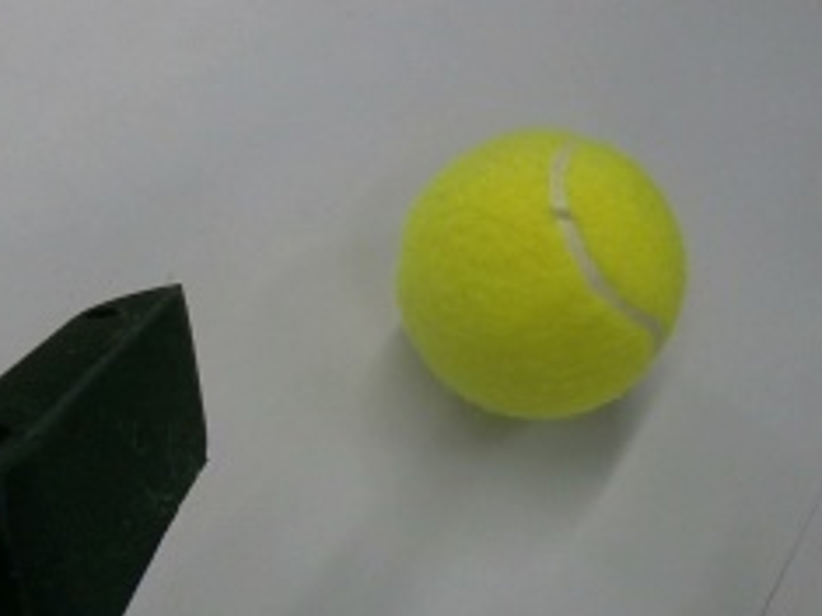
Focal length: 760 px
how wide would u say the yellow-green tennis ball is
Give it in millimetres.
61 millimeters
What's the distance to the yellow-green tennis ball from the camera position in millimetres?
149 millimeters
